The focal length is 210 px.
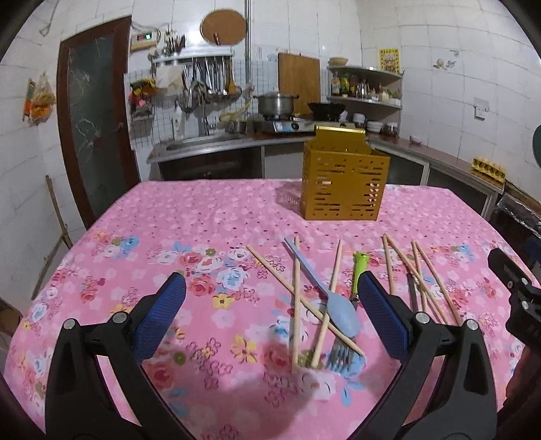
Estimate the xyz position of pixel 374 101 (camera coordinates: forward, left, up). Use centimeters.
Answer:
(148.7, -92.3, 101.8)

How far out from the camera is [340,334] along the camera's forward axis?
0.18m

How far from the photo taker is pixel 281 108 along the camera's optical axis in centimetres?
125.1

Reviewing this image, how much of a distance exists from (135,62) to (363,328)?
1.79 meters

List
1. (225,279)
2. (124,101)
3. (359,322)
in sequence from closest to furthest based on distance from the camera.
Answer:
(359,322) < (225,279) < (124,101)

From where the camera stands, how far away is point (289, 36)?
4.297ft

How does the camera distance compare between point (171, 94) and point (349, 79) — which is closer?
point (171, 94)

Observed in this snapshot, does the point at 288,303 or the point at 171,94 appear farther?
the point at 171,94

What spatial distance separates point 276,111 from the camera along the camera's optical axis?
1254 millimetres

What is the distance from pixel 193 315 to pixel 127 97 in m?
1.59

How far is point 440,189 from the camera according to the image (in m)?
0.53

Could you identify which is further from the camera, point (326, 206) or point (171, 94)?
point (171, 94)

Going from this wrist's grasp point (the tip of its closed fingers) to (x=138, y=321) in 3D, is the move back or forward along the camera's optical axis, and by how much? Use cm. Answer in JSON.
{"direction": "back", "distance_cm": 7.0}

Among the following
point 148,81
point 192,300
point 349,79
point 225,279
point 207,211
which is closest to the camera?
point 192,300

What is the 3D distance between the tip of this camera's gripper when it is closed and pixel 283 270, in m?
0.15

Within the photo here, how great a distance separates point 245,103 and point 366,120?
4.126 feet

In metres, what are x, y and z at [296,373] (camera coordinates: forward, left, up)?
(0.150, -0.024, -0.145)

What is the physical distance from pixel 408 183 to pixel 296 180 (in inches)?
45.22

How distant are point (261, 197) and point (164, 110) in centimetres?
130.1

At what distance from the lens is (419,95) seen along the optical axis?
1291 millimetres

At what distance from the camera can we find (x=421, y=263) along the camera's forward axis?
0.878 feet

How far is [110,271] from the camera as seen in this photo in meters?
0.24

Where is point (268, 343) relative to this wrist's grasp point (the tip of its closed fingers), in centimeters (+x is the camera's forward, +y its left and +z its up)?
(5.0, 0.1, -9.3)

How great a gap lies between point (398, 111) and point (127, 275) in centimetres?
223.2

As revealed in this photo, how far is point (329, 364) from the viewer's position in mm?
156

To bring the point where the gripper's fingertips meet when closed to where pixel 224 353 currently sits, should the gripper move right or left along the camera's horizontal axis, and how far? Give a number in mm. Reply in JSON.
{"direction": "left", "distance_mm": 45}

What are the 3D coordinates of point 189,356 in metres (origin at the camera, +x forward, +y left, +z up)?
(0.162, 0.081, -0.140)
